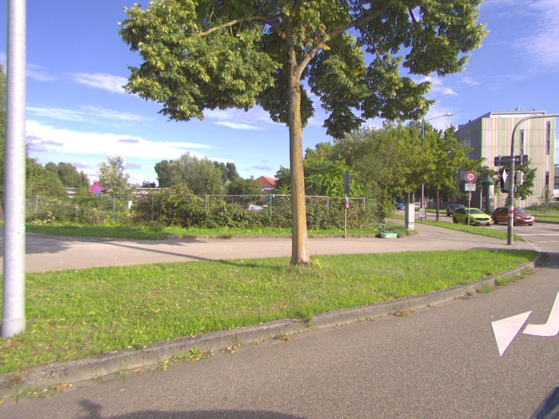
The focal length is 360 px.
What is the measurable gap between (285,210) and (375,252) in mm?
9837

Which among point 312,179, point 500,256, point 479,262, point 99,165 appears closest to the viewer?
point 479,262

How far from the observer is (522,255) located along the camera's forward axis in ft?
34.9

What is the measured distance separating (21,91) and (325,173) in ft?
64.9

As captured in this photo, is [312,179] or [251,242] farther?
[312,179]

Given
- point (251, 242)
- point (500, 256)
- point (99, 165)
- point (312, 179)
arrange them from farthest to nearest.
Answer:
1. point (99, 165)
2. point (312, 179)
3. point (251, 242)
4. point (500, 256)

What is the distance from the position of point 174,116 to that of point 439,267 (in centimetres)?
665

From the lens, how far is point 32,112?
3874 mm

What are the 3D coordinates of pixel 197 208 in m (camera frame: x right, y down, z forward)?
(-4.26, -0.04, 18.92)

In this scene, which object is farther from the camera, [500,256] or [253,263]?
[500,256]

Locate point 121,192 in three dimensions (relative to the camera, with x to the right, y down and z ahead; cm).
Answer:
(-3180, -330, 7274)

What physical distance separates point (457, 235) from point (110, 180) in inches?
2804

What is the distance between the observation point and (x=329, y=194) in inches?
905

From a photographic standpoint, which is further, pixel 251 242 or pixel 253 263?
pixel 251 242

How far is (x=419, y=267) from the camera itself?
27.4ft

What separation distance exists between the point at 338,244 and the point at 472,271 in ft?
18.6

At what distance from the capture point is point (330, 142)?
183ft

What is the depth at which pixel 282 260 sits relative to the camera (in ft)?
30.2

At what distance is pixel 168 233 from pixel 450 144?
25.4 metres

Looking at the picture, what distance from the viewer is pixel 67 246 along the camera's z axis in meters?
10.4

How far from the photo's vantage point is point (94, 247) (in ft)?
33.9

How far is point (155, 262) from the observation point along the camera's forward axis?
27.1ft

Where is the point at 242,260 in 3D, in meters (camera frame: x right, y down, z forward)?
(-0.93, 1.23, 9.07)
